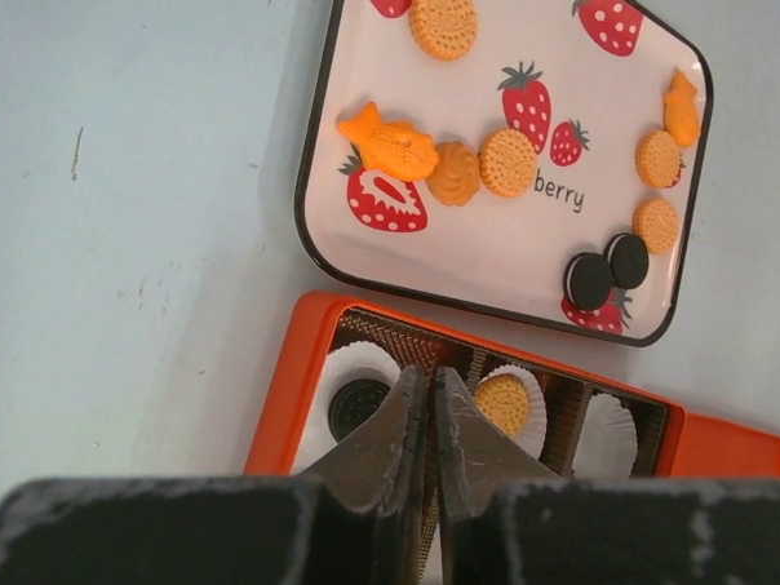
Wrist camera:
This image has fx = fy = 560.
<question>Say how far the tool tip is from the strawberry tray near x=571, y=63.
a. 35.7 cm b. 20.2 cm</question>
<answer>a.</answer>
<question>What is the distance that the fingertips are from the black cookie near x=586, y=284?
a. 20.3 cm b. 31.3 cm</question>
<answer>b.</answer>
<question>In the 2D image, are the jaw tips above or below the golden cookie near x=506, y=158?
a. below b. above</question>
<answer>a.</answer>
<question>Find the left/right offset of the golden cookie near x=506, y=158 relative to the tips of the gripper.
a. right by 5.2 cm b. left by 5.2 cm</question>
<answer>a.</answer>
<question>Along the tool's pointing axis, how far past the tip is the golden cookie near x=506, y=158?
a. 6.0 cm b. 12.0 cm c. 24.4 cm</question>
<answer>c.</answer>
